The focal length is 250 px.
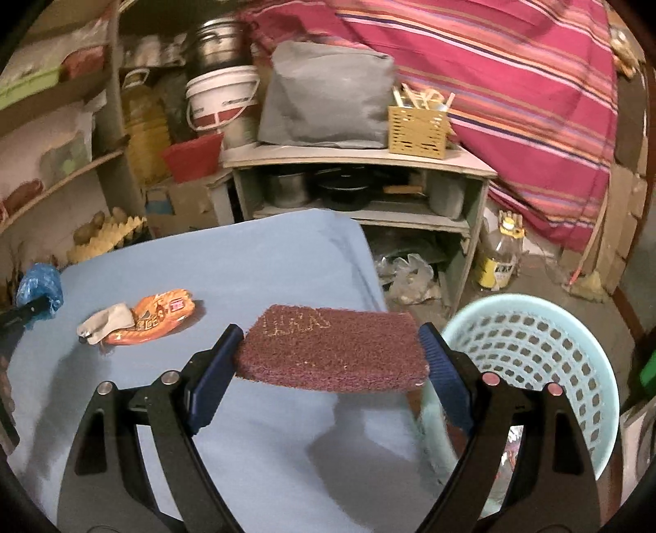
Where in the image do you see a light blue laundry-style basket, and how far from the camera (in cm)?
(533, 356), 24.2 cm

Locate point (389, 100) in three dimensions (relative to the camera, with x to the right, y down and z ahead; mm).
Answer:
(174, -452, 591)

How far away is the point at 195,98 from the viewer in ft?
2.395

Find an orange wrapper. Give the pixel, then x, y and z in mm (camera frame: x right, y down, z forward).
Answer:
(162, 315), at (-203, 67, 258)

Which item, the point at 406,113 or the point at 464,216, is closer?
the point at 406,113

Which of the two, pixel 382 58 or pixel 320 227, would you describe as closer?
pixel 320 227

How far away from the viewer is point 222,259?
1.205 feet

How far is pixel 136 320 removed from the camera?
0.842 feet

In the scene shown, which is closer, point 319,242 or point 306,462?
point 306,462

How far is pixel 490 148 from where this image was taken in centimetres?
77.6

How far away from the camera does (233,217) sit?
0.797 m

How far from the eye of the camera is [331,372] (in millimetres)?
83

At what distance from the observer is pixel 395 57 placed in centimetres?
68.1

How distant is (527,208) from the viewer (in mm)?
888

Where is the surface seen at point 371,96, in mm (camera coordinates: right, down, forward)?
(122, -452, 583)

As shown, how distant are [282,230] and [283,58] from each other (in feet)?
2.046

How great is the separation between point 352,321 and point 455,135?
0.875 m

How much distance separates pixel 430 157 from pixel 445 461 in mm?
651

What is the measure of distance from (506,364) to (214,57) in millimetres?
1172
